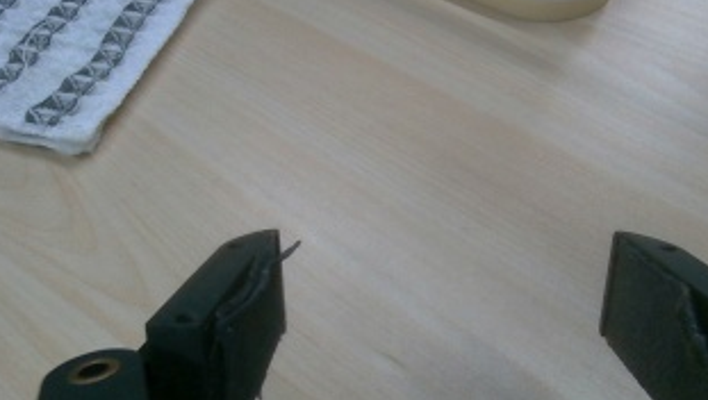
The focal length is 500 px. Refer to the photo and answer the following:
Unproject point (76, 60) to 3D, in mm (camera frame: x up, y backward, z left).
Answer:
(58, -220, 115)

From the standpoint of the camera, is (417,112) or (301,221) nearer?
(301,221)

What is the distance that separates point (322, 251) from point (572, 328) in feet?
0.257

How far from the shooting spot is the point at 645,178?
0.159 m

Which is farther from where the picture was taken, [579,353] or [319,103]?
[319,103]

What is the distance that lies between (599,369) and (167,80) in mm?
192

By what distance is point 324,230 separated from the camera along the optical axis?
0.531ft

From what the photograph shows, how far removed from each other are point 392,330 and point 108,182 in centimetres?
11.6

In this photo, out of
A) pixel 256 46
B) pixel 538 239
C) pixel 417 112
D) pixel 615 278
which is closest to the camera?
pixel 615 278

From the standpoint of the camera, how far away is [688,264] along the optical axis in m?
0.075

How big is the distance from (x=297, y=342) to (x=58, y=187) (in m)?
0.109

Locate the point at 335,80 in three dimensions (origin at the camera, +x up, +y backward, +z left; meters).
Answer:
(0.048, -0.202, 0.007)

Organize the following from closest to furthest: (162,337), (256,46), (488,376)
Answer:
1. (162,337)
2. (488,376)
3. (256,46)

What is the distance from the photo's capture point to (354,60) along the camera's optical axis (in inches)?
8.20

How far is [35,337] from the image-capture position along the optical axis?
153mm

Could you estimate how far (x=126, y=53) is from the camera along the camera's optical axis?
0.721 feet

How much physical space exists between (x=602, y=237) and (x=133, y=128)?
0.174 metres

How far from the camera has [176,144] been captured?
0.191m

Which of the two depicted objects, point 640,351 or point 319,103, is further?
point 319,103

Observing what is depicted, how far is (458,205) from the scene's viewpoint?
0.162 m

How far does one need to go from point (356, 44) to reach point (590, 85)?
0.317 feet

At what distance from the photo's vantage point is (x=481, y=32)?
0.210 meters

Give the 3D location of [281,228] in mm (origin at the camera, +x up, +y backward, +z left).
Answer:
(-10, -165, 23)
